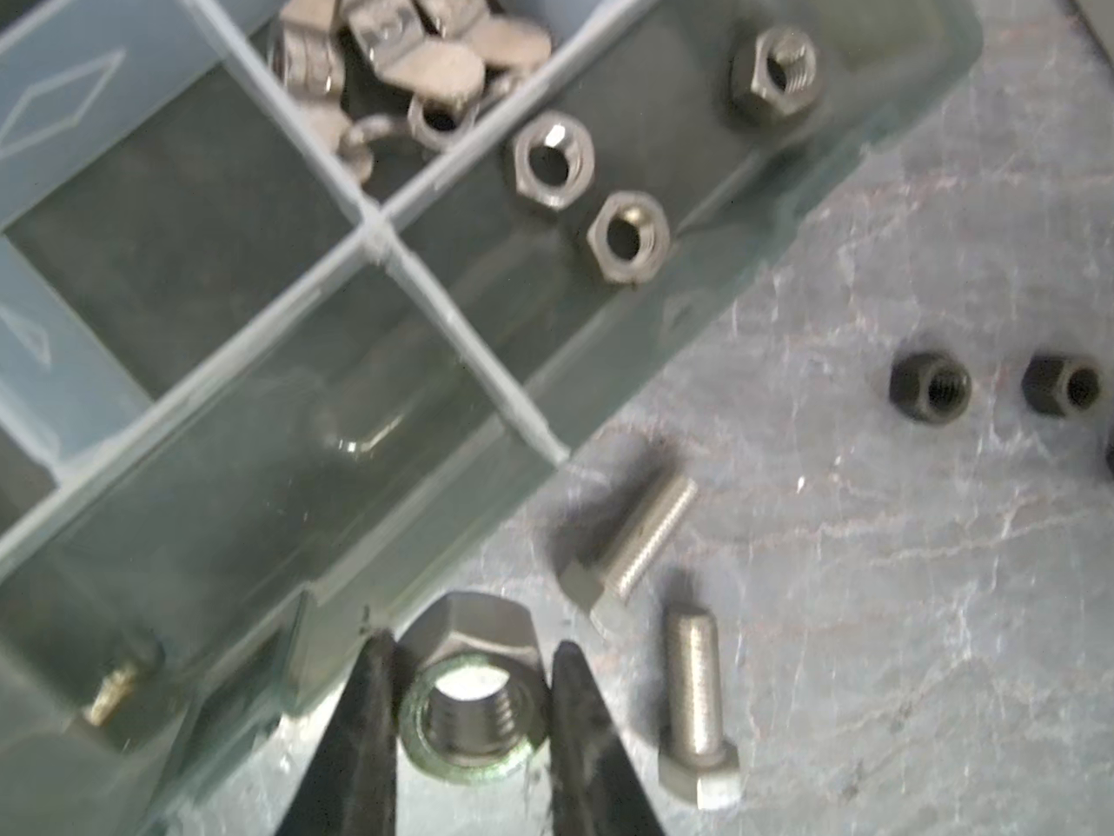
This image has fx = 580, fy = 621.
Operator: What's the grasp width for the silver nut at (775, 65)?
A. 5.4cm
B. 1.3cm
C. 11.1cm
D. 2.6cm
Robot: D.
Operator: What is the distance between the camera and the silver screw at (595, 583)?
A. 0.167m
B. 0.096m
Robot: A.
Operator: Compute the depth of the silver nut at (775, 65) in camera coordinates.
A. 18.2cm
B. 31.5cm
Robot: A.
